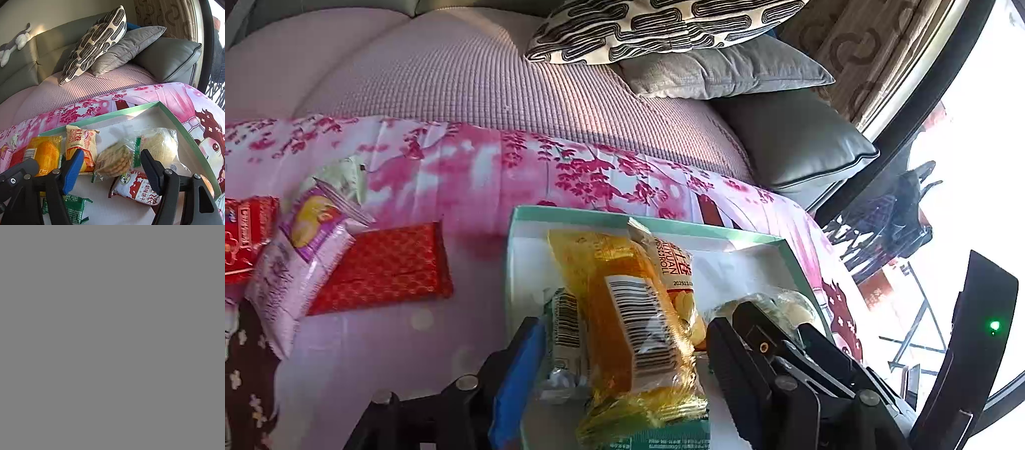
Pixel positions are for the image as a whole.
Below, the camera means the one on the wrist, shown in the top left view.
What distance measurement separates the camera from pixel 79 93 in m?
0.375

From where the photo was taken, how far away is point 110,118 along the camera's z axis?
0.222 meters

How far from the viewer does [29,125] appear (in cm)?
27.8

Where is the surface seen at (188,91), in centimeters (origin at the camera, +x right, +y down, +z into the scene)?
(26.0, -8.1, 29.5)

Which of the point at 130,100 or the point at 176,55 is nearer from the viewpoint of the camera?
the point at 130,100

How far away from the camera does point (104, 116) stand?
0.217 m

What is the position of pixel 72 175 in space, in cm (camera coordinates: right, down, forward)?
(-3.4, 5.3, 7.4)

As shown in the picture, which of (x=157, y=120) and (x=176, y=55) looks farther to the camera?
(x=176, y=55)

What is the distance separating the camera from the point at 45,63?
70.3 cm

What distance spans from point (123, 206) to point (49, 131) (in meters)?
0.205

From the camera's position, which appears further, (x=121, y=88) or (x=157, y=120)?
(x=121, y=88)

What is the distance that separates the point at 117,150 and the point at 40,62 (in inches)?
38.99

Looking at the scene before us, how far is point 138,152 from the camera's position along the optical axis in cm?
12.9

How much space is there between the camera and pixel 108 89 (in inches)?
14.64

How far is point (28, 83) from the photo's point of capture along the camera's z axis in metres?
0.722

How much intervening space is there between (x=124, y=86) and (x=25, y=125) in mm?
388

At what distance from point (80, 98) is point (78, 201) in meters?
0.321
